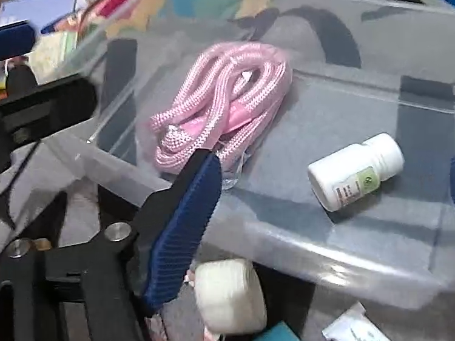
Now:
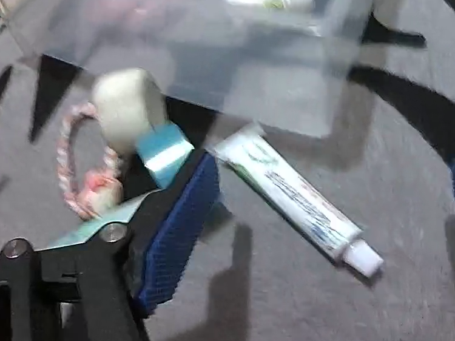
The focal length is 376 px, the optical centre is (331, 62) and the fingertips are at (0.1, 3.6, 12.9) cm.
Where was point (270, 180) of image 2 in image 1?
out of view
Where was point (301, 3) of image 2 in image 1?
[391, 167]
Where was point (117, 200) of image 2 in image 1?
out of view
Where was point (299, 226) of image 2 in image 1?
out of view
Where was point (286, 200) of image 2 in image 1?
out of view
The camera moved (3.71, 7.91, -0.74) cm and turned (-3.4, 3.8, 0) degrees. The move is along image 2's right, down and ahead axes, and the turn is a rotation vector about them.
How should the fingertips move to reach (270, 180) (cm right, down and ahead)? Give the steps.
In image 1: out of view, so can't triangulate
Depth ≈ 14.4 cm
Right of the camera ≈ -2.5 cm
Down from the camera ≈ 4.7 cm
Offset = (right, down, depth) - fingertips = (-2.5, 4.7, 14.4) - (0.1, 3.6, 12.9) = (-2.6, 1.1, 1.5) cm
Between the fingers? maybe
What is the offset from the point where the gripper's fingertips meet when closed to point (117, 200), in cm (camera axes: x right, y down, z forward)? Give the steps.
In image 1: out of view, so can't triangulate
Depth ≈ 13.7 cm
Right of the camera ≈ -9.3 cm
Down from the camera ≈ 6.0 cm
Offset = (right, down, depth) - fingertips = (-9.3, 6.0, 13.7) - (0.1, 3.6, 12.9) = (-9.4, 2.4, 0.8) cm
Between the fingers? no
